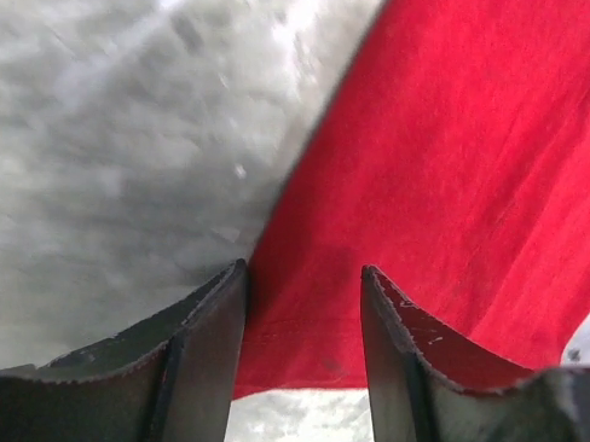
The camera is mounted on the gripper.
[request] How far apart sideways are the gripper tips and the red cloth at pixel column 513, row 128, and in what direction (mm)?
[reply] 80 millimeters right.
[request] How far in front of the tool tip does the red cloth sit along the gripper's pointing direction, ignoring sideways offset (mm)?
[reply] 62 millimeters.
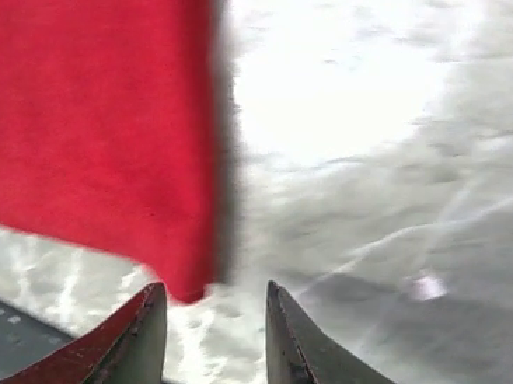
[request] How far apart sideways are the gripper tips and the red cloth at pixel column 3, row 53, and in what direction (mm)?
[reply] 76 millimeters left.
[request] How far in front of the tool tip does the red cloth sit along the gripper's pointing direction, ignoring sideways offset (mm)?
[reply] 87 millimeters.
